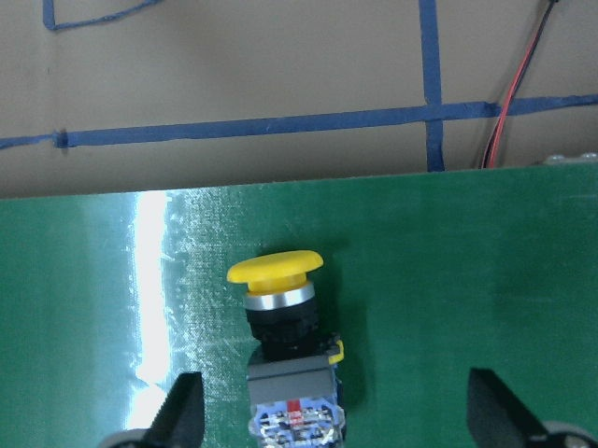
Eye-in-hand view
In 3D, how far are the fingertips from the yellow button at column 277, row 273? -> The yellow button at column 277, row 273 is 1.8 inches away.
